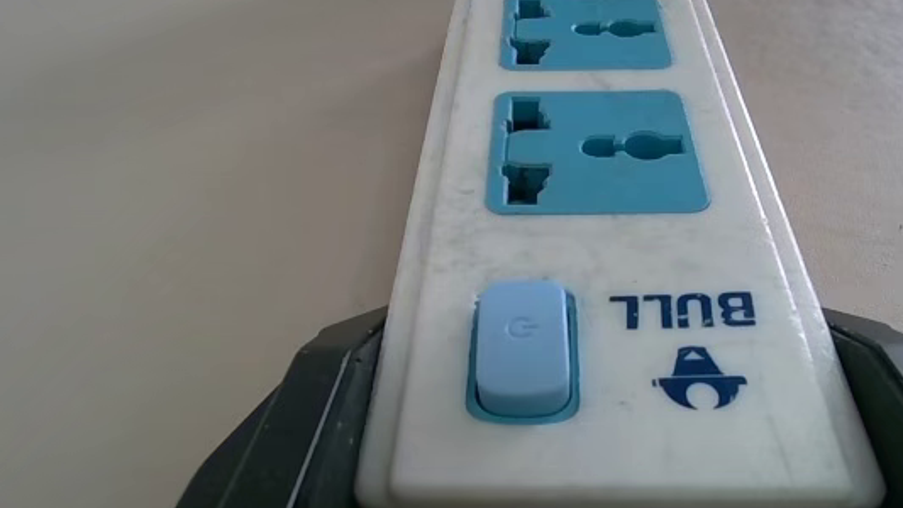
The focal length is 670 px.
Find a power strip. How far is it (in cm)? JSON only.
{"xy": [614, 415], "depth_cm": 7.3}
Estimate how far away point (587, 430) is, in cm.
7.1
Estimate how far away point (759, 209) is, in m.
0.096
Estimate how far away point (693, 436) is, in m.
0.071
